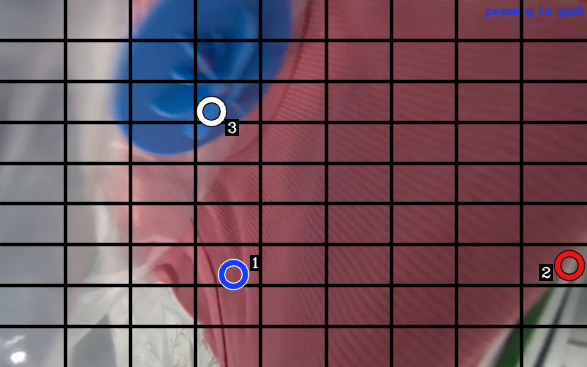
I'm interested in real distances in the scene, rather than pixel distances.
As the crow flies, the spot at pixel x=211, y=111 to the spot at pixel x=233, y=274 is 8.2 cm.
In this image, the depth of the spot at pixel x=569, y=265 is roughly 10.8 cm.
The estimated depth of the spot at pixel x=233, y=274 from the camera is 17.7 cm.
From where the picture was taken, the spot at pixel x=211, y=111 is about 11.8 cm away.
